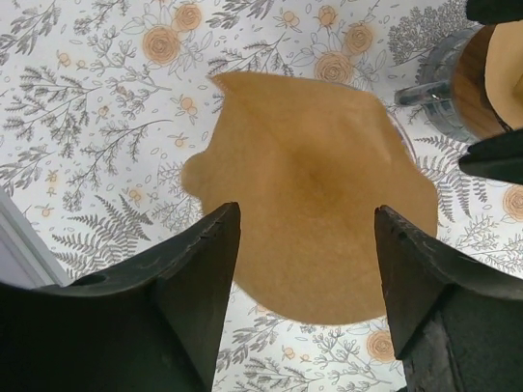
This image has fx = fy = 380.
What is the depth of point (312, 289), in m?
0.176
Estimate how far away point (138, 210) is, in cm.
41.4
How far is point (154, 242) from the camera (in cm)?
41.7
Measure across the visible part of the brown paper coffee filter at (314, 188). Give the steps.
True size ≈ 9.8 cm
Opposite edges: (271, 309), (350, 89)
Apparent size = √((350 − 271)² + (309 − 89)²) = 234 px
